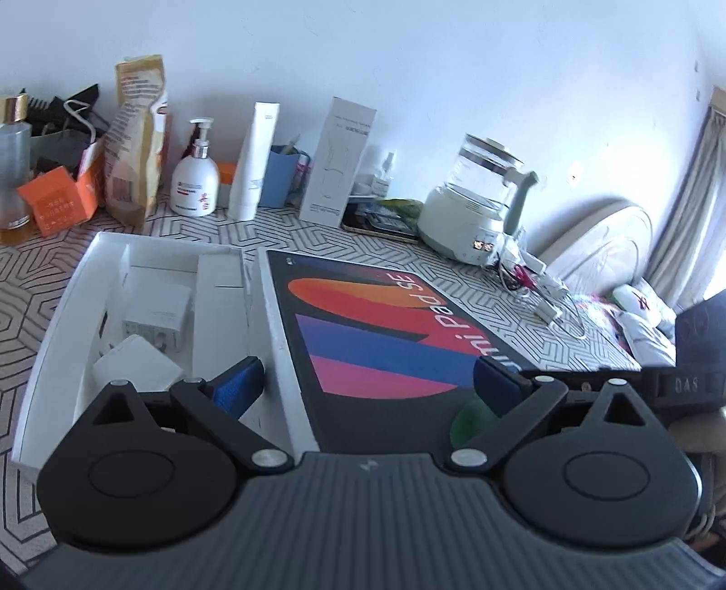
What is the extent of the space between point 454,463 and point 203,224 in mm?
471

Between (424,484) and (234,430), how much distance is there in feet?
0.144

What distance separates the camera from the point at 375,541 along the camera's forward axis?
41 mm

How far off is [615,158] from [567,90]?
0.487m

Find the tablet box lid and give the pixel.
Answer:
(363,327)

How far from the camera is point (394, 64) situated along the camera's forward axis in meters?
0.557

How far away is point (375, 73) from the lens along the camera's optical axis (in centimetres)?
55.6

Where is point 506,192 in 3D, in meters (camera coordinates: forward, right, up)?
(0.579, 0.258, 0.164)

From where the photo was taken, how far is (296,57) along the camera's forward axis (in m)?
0.485

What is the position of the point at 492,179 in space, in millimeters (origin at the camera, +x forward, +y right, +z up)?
(569, 227, 184)

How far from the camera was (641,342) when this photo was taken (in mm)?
987

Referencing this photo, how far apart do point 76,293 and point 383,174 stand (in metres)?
0.584

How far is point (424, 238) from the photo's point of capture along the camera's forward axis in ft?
2.089

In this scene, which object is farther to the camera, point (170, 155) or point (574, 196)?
point (574, 196)

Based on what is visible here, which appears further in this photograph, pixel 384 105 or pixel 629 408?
pixel 384 105

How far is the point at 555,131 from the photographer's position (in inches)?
32.16

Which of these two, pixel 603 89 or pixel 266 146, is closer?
pixel 266 146

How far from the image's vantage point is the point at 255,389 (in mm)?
123
